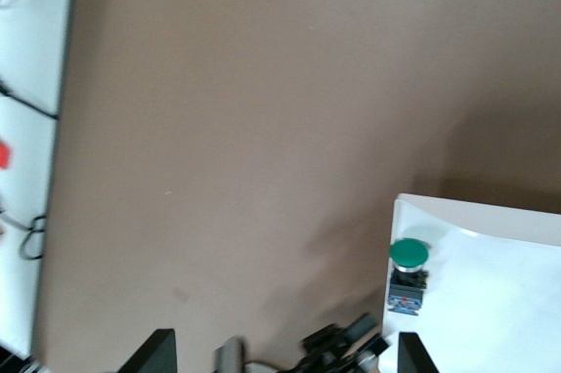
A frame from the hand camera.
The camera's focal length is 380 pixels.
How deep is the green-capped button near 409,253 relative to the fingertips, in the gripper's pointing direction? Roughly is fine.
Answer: 21 cm
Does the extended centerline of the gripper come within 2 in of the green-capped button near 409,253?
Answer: Nope
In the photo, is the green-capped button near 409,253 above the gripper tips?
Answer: Yep
